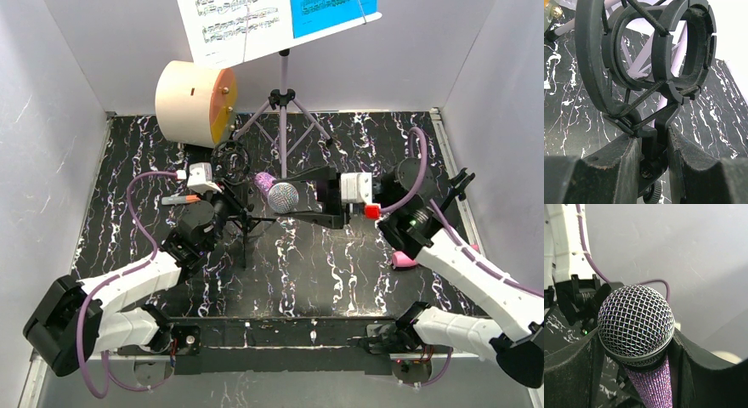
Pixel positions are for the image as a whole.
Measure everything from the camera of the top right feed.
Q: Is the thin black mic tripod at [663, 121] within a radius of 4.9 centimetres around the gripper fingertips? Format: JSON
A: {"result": true}
